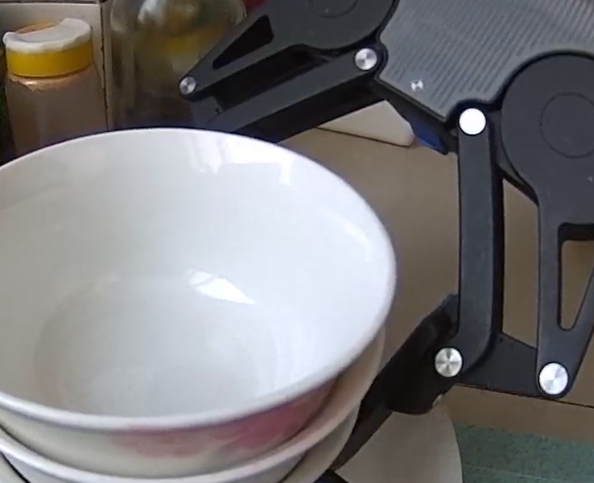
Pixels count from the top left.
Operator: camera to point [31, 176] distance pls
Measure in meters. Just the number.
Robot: 0.147
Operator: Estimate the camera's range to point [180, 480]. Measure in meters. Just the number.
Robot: 0.089
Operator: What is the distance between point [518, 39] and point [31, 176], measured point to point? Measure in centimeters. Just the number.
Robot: 13.8
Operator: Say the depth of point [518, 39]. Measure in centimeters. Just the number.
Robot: 15.3
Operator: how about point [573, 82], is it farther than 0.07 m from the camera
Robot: Yes
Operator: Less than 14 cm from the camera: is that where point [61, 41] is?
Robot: No
